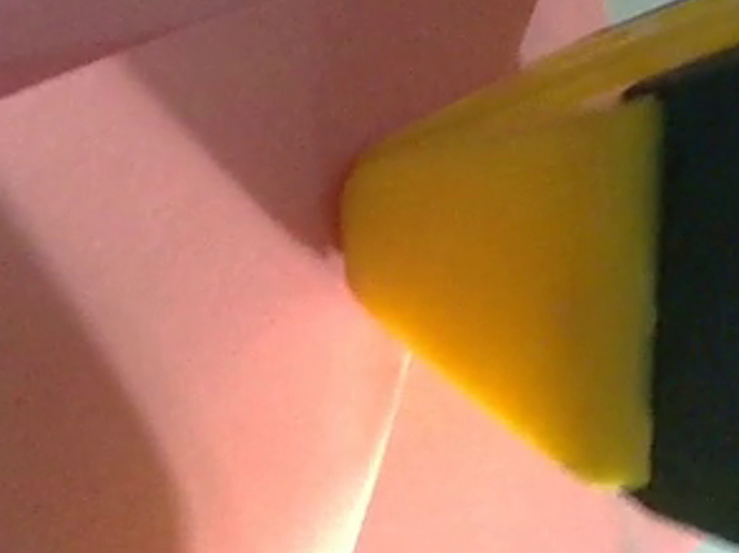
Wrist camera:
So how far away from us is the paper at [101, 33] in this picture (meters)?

Close to 0.091 m.

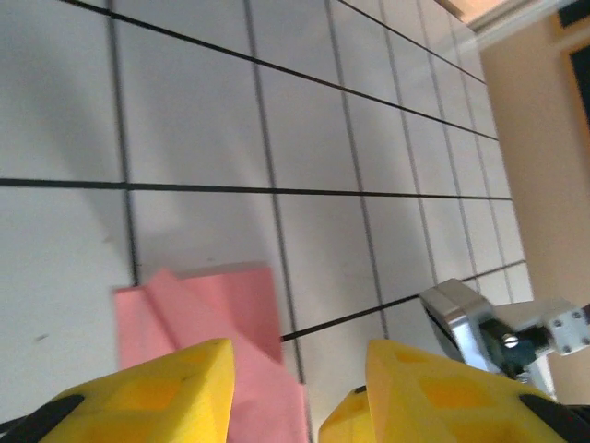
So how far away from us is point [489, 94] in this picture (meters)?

Close to 0.658 m.

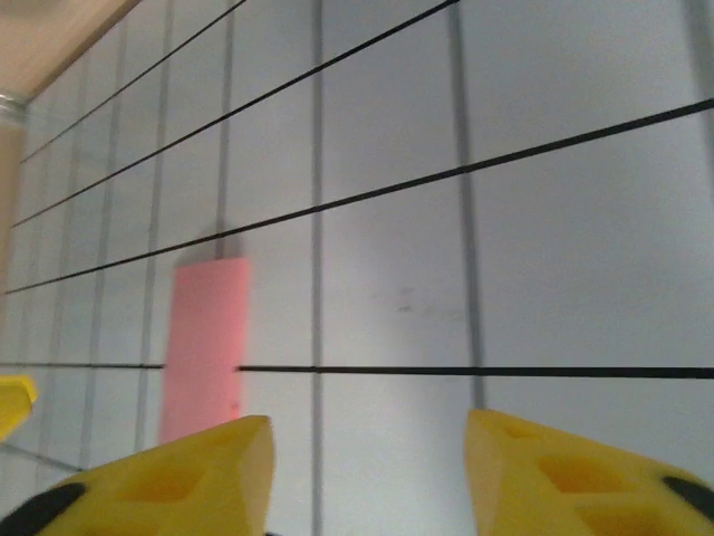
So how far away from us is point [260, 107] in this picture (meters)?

Close to 0.330 m.

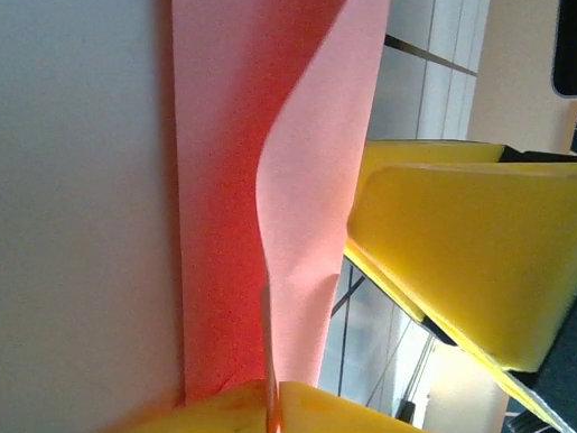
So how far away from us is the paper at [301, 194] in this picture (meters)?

Close to 0.103 m.

